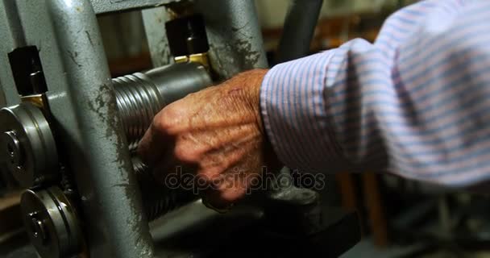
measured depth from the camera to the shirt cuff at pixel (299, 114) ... 590 mm
